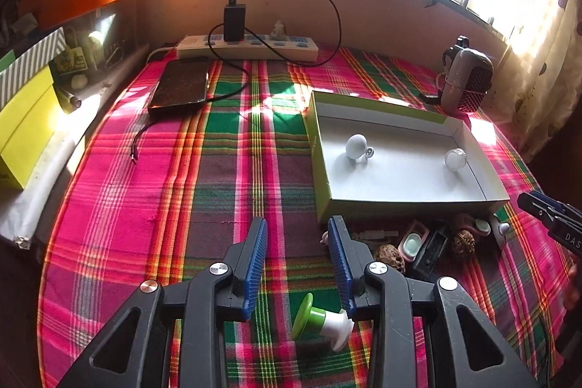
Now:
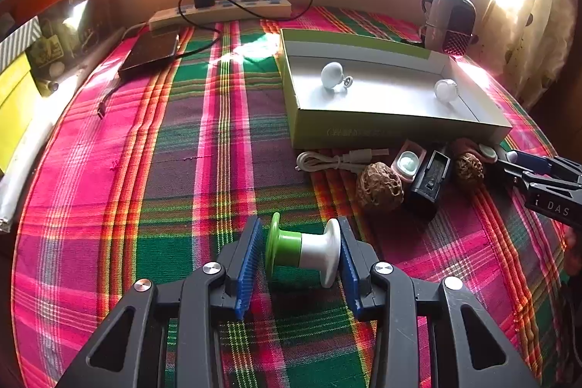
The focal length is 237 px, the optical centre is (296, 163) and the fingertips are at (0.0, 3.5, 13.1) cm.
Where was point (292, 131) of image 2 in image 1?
[320, 210]
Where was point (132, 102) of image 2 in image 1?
[164, 147]
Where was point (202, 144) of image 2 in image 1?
[238, 209]
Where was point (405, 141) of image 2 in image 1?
[412, 221]
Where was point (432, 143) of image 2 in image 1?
[435, 220]
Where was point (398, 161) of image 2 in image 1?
[404, 244]
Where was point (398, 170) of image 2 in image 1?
[403, 251]
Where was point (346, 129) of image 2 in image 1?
[365, 211]
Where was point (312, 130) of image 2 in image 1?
[337, 211]
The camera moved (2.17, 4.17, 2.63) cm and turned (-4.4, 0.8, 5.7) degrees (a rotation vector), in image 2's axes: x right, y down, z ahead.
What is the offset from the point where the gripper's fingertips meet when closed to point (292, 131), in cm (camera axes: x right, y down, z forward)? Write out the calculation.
In image 1: (320, 210)
Lens distortion: small
With the camera's turn undone = (320, 210) rotated by (4.4, -0.8, -5.7) degrees = (320, 189)
Shift in y = 189 - 131 = 58 px
Pixels from centre = 189 - 163 = 26 px
Depth = (focal length * move down - pixels from centre * move ahead) / shift = (237 * 4.17 - 26 * 2.63) / 58 = (988.29 - 68.38) / 58 = 919.91 / 58 = 15.9 cm
Right of the camera = (x - centre x) * depth / focal length = (292 - 296) * 15.9 / 237 = -0.3 cm
Down from the camera = (y - centre y) * depth / focal length = (131 - 163) * 15.9 / 237 = -2.1 cm
From the fingertips = (right, down, depth) - fingertips = (-0.3, -2.1, 15.9) - (0.0, 3.5, 13.1) = (-0.3, -5.6, 2.8) cm
Would closing now pinch that exact spot? no
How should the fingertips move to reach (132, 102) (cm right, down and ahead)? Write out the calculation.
In image 1: (164, 147)
Lens distortion: too large to triangulate
Estimated depth ~ 18.7 cm
Right of the camera ~ -16.2 cm
Down from the camera ~ -6.0 cm
From the fingertips = (right, down, depth) - fingertips = (-16.2, -6.0, 18.7) - (0.0, 3.5, 13.1) = (-16.2, -9.5, 5.6) cm
Would closing now pinch that exact spot? no
